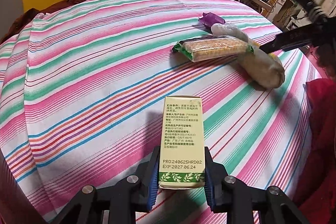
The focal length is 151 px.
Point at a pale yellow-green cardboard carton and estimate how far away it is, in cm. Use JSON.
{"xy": [183, 135], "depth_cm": 10.6}
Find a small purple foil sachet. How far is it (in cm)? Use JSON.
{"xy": [212, 19], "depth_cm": 24.9}
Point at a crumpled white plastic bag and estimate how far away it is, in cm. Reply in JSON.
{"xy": [226, 29], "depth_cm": 22.1}
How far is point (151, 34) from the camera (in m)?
0.22
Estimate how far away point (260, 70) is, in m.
0.19
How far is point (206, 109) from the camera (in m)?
0.17
